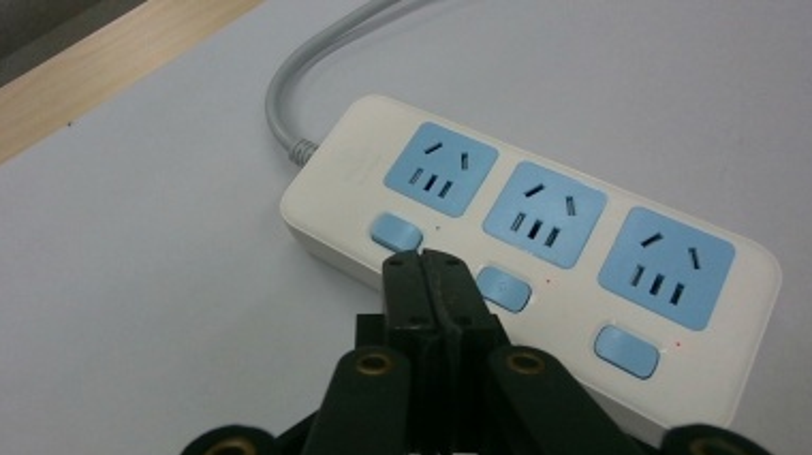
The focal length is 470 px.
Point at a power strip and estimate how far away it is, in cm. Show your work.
Position in the image: (627, 287)
Edges: (295, 179), (752, 362)
Size in pixels = √((752 − 295)² + (362 − 179)²) = 492 px
True size ≈ 16.6 cm
Depth = focal length × true size / size in pixels = 470 × 16.6 / 492 = 15.9 cm
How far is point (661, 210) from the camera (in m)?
0.159
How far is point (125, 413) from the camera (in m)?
0.188
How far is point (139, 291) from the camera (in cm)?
21.0
